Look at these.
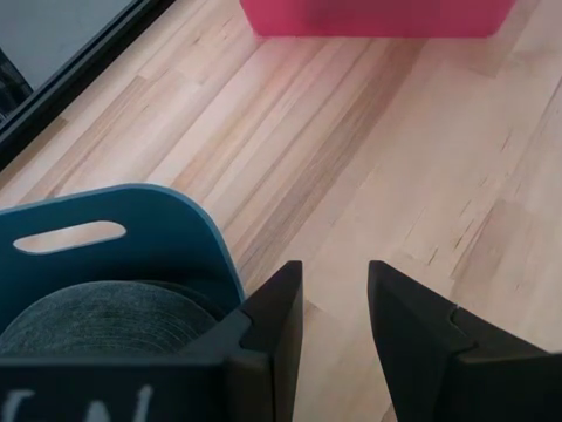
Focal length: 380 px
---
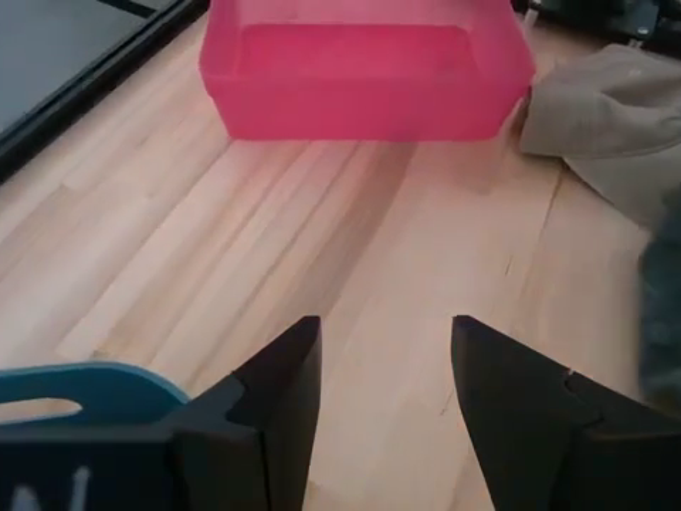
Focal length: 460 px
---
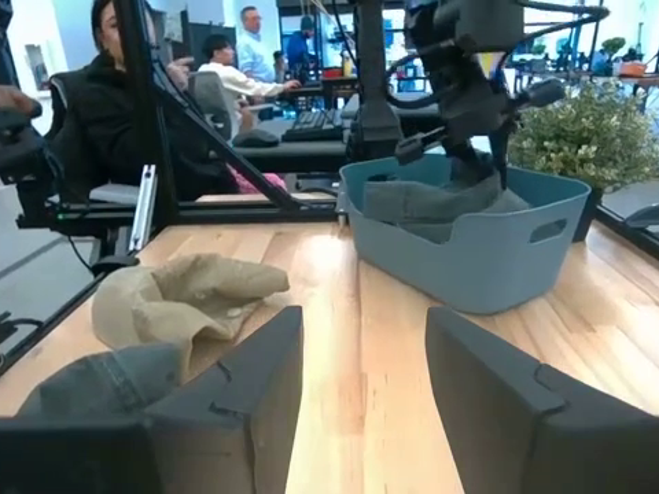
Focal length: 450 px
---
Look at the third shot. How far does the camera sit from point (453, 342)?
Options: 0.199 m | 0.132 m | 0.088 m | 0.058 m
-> 0.088 m
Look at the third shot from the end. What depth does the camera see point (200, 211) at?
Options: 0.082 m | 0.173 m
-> 0.173 m
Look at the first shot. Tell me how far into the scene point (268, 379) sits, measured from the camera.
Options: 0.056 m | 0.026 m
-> 0.056 m
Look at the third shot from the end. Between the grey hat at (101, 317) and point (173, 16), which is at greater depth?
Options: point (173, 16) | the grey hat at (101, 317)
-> point (173, 16)
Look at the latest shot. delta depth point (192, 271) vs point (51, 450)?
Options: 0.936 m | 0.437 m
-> 0.437 m
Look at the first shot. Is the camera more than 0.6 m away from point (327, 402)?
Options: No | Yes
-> No
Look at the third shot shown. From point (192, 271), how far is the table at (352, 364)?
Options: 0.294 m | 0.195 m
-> 0.195 m
